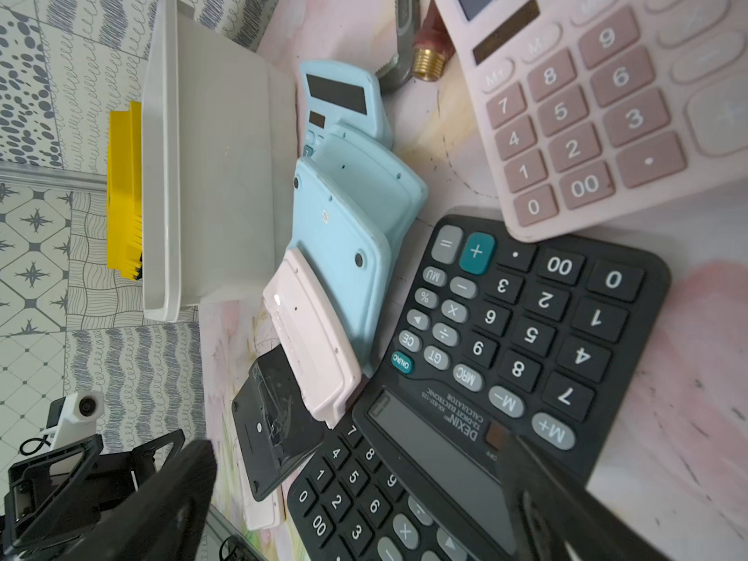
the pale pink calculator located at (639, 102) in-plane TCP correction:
115 millimeters right; 89 millimeters up
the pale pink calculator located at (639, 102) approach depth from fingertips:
81 millimeters
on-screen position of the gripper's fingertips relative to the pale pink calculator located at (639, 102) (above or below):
below
